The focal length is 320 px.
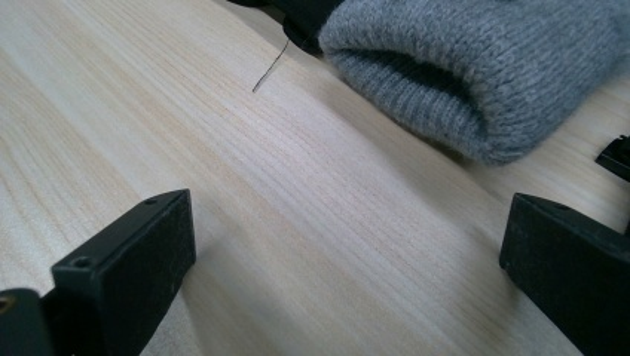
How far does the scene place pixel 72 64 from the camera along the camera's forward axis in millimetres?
136

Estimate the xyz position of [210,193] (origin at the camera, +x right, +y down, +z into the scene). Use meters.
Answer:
(-0.035, 0.005, 0.109)

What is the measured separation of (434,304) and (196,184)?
8.5 cm

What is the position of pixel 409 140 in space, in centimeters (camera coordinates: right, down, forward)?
(3.5, -1.4, 11.9)

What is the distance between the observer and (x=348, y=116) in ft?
0.404

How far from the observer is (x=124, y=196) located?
10.8 cm

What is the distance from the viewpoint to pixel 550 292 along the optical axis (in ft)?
0.231

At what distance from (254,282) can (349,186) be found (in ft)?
0.143

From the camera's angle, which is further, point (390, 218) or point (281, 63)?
point (281, 63)

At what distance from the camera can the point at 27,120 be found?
4.84 inches

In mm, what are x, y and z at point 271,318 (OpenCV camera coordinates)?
(-12, 40, 92)

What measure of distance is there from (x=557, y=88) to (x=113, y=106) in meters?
0.150

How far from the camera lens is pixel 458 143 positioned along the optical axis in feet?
0.336

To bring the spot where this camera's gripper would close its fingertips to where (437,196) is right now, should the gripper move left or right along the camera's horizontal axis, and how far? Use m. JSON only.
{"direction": "right", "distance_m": 0.033}

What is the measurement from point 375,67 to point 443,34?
0.101 ft

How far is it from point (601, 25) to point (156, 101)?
149 millimetres

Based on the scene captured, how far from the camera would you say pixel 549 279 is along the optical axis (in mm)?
70

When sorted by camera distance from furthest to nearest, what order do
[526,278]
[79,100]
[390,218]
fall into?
[79,100] > [390,218] > [526,278]

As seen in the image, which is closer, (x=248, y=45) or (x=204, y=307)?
(x=204, y=307)

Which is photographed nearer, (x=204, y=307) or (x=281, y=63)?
(x=204, y=307)

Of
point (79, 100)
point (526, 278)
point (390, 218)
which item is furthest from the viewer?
point (79, 100)

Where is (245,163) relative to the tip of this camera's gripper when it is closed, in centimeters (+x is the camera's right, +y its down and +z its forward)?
(-3.3, -1.1, 0.1)

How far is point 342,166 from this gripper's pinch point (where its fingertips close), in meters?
0.010

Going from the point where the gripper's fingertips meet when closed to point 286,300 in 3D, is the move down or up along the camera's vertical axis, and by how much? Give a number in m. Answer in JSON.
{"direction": "down", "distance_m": 0.029}

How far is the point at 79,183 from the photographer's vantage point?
4.36 inches

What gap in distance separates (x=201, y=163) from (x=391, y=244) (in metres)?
0.070

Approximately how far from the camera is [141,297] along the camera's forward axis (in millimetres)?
62
